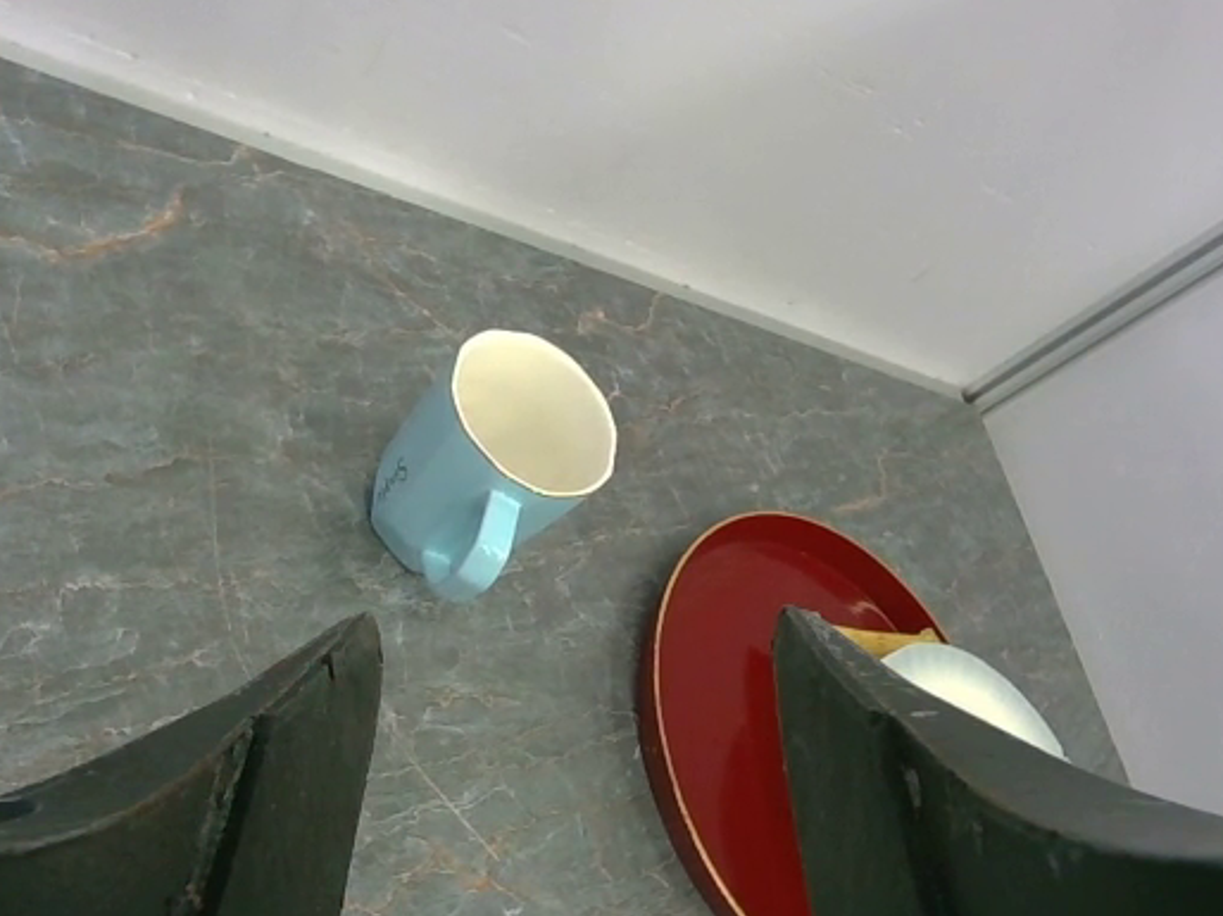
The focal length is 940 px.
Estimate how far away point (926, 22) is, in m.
0.575
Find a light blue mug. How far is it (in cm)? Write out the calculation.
Position in the image: (517, 403)
Edge pixels: (394, 553), (579, 368)
Apparent size = sqrt((579 - 394)^2 + (553 - 368)^2) = 262 px
True size ≈ 12.3 cm
Distance from the camera = focal length * true size / apparent size = 940 * 12.3 / 262 = 44.1 cm
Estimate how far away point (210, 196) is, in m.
0.495
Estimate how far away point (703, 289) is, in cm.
74.4
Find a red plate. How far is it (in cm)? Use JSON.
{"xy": [707, 719], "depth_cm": 52.5}
